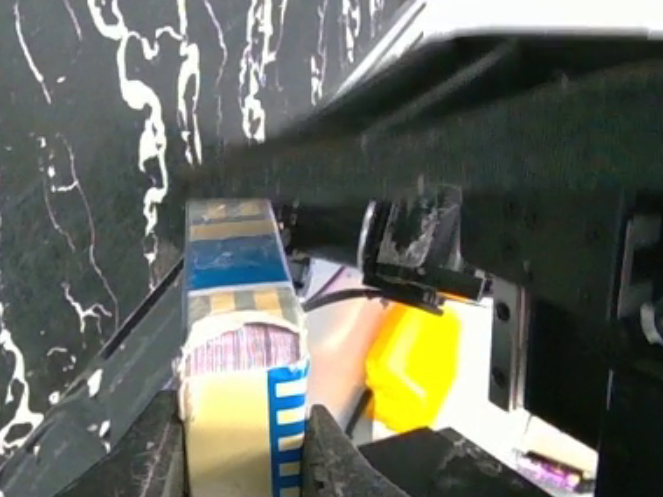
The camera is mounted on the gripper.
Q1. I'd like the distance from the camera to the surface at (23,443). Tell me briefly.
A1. Estimated at 31.8 cm.

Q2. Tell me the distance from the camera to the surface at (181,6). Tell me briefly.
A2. 36.3 cm or so.

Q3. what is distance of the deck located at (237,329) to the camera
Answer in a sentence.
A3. It's roughly 12.4 cm from the lens.

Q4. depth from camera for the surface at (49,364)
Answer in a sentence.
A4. The camera is 32.5 cm from the surface at (49,364).

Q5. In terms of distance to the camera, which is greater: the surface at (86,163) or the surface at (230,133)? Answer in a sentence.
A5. The surface at (230,133), it's more distant.

